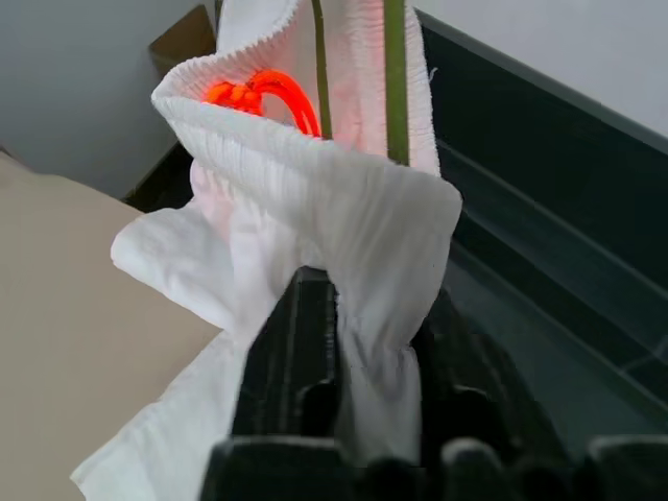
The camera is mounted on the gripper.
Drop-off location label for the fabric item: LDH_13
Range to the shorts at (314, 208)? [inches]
Approximately 2.7 inches.
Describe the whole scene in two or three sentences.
A black gripper holds a bunched white garment with a gathered waistband, green stripes and a bright orange cord. A beige surface is on the left, with a brown object behind it. Dark, tile-like surfaces and a pale panel are on the right.
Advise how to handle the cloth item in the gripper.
Hold it firmly and avoid snagging the cord.
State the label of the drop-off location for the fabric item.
The drop-off location label is LDH_13.
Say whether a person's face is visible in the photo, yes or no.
No, no face is visible.
